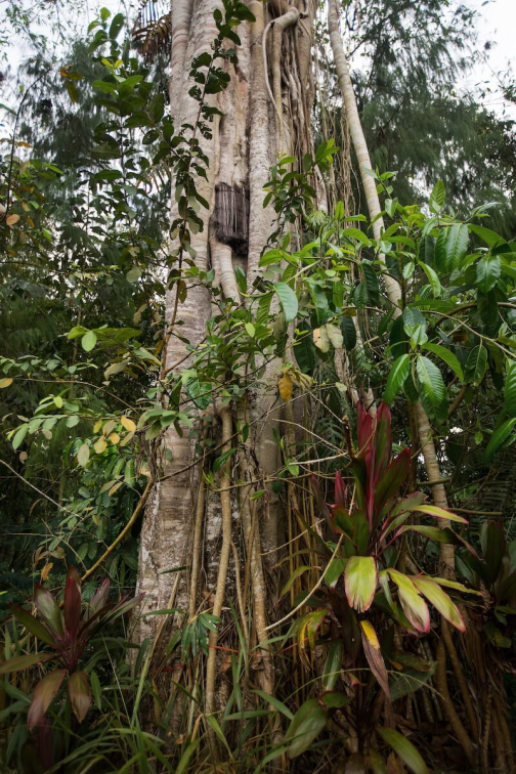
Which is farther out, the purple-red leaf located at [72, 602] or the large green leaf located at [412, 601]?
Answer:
The purple-red leaf
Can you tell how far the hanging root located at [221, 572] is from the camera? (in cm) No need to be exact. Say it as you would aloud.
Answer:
Three hundred twenty-three centimetres
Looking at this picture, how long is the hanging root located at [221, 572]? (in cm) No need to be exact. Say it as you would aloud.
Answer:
One hundred eighty-two centimetres
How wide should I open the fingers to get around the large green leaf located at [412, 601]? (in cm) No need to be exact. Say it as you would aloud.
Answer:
Eight centimetres
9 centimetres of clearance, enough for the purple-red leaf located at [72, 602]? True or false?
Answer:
True
